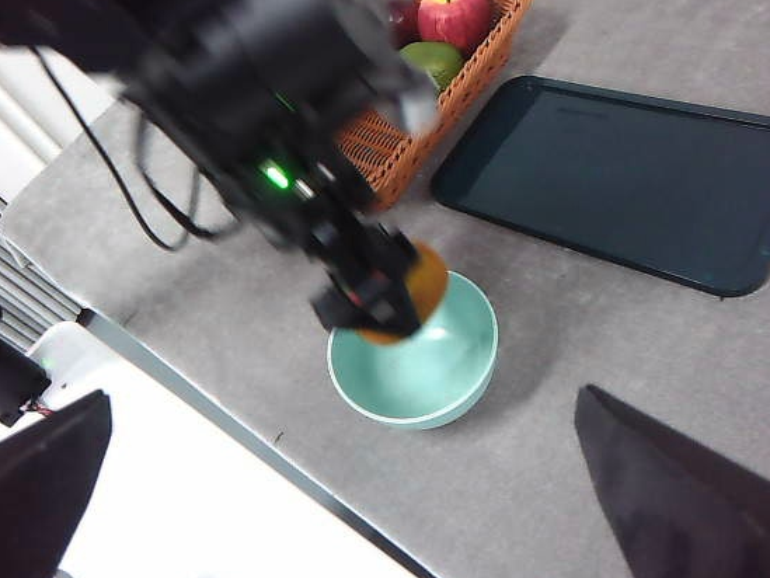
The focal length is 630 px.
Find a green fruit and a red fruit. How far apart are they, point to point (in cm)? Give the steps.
Green fruit: pixel (439, 59), depth ≈ 58.7 cm
Red fruit: pixel (455, 10), depth ≈ 59.1 cm
Offset in the image plane ≈ 4.9 cm
Depth offset = 59.1 − 58.7 = 0.4 cm
Distance = √(offset in the image plane² + depth offset²) = √(4.9² + 0.4²) = 4.9 cm
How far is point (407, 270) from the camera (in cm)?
34.0
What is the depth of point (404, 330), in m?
0.357
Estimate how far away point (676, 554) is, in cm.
9.2
